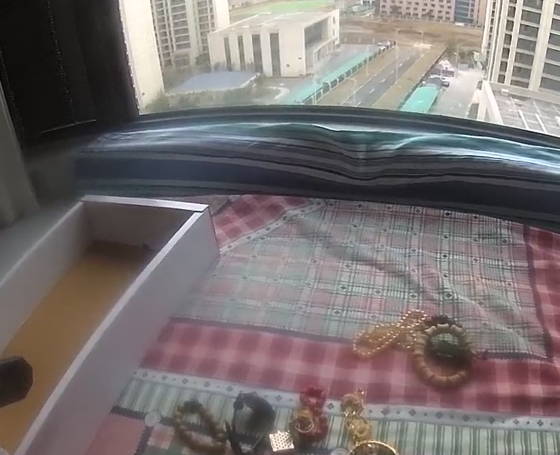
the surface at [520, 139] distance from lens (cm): 75.5
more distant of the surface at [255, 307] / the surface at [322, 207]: surface at [322, 207]
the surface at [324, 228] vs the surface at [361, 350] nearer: surface at [361, 350]
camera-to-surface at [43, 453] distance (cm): 38.6
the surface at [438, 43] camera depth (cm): 77.7
